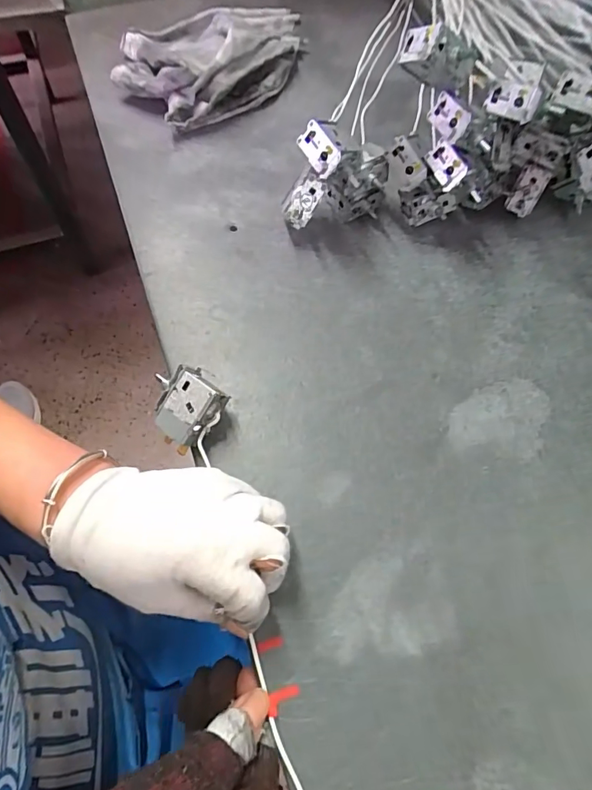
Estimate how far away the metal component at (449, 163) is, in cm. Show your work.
Edge pixels: (431, 150), (459, 184)
Real span ≈ 3.5 cm
Span in the image = √((459 − 431)² + (184 − 150)²) = 44 px
Focal length ≈ 470 px
Distance = focal length × real span / span in the image = 470 × 3.5 / 44 = 37.4 cm
